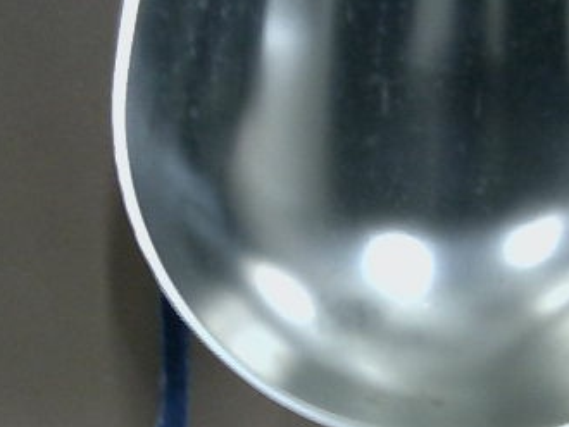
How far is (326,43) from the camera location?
143mm

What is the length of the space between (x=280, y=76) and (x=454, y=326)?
0.05 metres

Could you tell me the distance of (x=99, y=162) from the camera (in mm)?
156

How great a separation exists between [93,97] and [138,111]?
0.071 feet

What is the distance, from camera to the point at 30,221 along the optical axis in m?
0.16

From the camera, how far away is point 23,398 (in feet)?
0.53

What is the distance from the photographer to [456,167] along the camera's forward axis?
144 mm

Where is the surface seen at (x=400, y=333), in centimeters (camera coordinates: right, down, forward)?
(2.0, 2.1, 13.8)

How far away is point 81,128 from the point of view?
0.509 ft

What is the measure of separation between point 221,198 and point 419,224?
0.04 meters

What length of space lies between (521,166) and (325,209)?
0.119 ft

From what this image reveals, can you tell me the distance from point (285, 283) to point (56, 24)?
0.07 metres

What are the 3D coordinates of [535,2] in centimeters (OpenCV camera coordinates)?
(4.4, -3.7, 14.5)

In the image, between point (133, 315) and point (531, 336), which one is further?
point (133, 315)

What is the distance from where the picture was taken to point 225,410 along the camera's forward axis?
0.539 feet

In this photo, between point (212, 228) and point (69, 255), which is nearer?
point (212, 228)

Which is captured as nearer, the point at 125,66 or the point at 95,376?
the point at 125,66

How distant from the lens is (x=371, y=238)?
0.14 meters

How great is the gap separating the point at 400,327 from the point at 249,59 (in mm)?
54

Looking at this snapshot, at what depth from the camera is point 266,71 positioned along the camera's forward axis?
0.464 feet

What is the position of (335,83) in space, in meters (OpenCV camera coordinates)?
(0.009, -0.023, 0.143)
